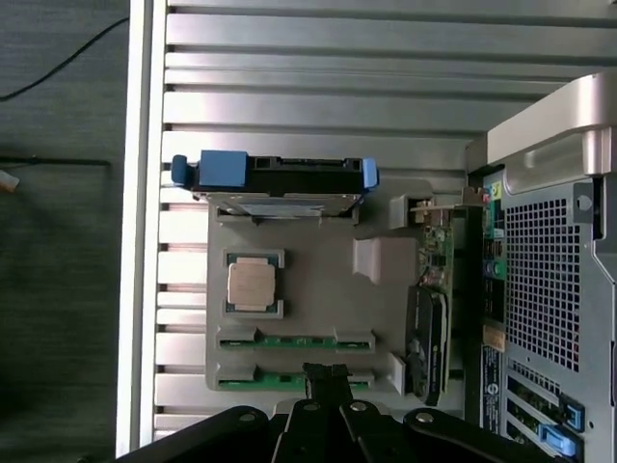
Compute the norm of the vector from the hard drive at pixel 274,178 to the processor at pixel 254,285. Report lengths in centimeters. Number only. 15.6
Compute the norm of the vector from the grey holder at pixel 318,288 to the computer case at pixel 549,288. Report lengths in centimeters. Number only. 19.0
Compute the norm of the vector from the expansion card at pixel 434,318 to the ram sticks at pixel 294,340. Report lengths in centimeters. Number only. 12.9
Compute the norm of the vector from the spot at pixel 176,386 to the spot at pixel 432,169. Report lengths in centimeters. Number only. 33.1
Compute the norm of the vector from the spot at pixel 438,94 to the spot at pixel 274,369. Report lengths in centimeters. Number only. 31.8
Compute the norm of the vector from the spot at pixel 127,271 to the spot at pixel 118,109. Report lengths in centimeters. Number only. 106.5
